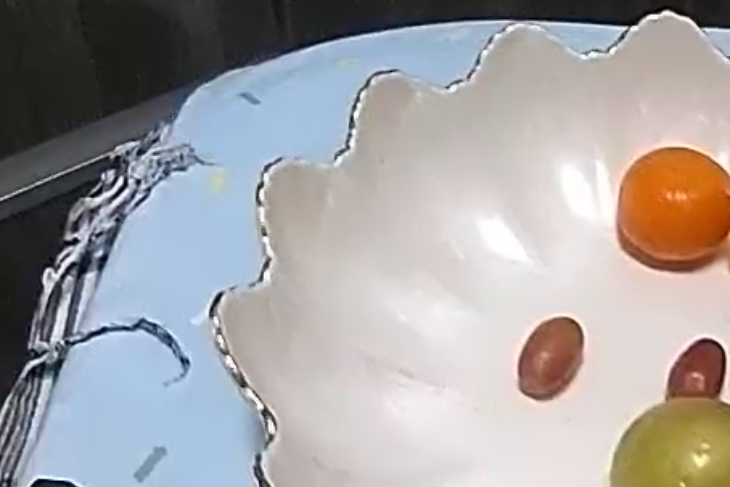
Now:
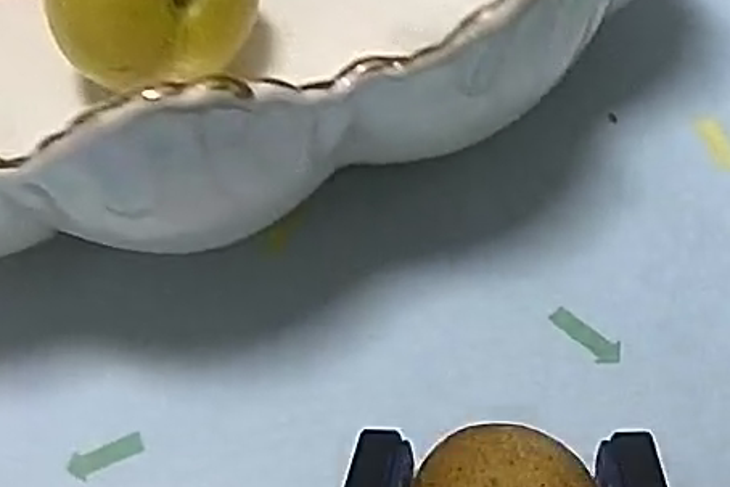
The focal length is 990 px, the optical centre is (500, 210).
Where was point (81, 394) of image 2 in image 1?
out of view
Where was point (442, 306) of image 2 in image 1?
out of view
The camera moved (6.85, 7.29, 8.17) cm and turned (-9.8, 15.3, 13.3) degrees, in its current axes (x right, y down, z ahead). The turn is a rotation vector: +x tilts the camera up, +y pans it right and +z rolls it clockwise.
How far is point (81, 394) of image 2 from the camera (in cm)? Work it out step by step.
Same point in image 1: out of view, so can't triangulate
Depth ≈ 17.2 cm
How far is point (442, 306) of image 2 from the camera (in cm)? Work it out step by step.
Same point in image 1: out of view, so can't triangulate
Depth ≈ 18.7 cm
